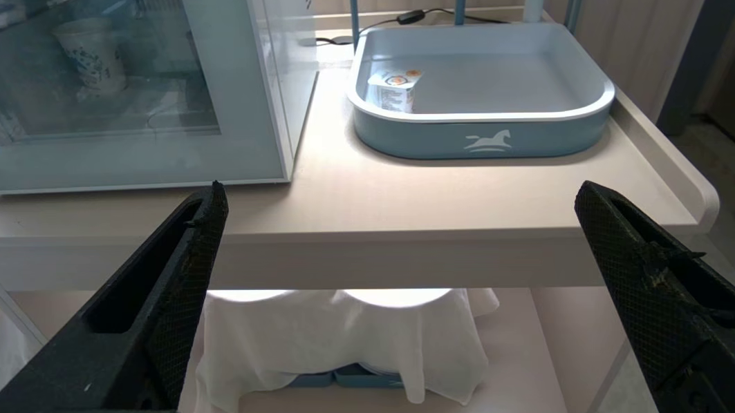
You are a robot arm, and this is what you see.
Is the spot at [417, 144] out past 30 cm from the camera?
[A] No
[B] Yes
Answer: [B]
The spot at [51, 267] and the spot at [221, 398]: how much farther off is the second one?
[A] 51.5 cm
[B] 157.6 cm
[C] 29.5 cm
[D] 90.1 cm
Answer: [C]
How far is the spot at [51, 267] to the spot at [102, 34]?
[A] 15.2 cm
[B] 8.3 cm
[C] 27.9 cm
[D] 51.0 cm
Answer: [C]
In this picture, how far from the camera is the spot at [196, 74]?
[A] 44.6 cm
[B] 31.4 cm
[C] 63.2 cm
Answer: [A]
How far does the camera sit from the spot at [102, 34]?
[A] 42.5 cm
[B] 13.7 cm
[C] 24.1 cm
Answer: [A]
